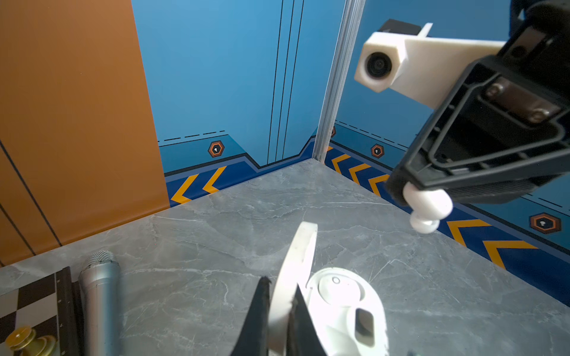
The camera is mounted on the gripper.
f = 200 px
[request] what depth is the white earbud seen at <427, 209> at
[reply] 10.0 centimetres
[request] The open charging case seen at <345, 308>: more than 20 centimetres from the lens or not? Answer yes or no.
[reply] No
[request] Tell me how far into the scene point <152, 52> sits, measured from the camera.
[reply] 36.5 centimetres
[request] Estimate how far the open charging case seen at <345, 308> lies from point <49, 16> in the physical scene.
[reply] 47.2 centimetres
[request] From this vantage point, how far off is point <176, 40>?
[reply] 38.2 centimetres
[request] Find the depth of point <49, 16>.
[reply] 27.4 centimetres
